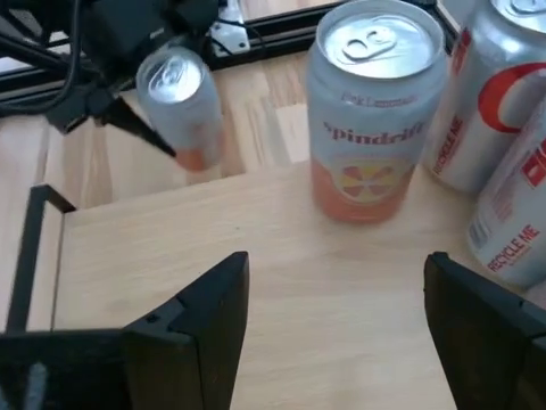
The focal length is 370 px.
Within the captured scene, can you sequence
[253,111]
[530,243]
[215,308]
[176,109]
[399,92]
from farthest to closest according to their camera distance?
1. [253,111]
2. [176,109]
3. [530,243]
4. [399,92]
5. [215,308]

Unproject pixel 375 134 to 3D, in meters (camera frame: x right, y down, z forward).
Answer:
(0.046, -0.031, 0.163)

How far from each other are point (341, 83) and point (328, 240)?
11.6 cm

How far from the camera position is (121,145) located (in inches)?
19.82

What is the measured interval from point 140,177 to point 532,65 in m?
0.425

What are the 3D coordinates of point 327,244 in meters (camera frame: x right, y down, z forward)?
(0.036, 0.026, 0.240)

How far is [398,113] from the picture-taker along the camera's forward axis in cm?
15.3

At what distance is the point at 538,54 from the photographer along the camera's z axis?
15.1 centimetres

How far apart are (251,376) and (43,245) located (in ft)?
0.491

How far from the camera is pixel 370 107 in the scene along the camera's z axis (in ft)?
0.499

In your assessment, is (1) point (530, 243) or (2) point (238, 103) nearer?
(1) point (530, 243)

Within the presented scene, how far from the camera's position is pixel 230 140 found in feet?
1.598

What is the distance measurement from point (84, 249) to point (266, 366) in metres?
0.148

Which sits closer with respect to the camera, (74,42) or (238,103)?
(74,42)

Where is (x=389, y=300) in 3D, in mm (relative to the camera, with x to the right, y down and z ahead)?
(70, 57, 217)

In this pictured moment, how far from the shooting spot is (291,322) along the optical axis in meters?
0.218

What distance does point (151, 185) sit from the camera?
465mm

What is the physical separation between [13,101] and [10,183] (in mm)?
140

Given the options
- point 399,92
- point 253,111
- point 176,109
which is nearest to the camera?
point 399,92

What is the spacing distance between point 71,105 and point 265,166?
21.7cm

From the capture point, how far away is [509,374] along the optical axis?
63 millimetres

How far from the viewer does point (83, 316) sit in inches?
9.33

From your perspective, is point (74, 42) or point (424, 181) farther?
point (74, 42)
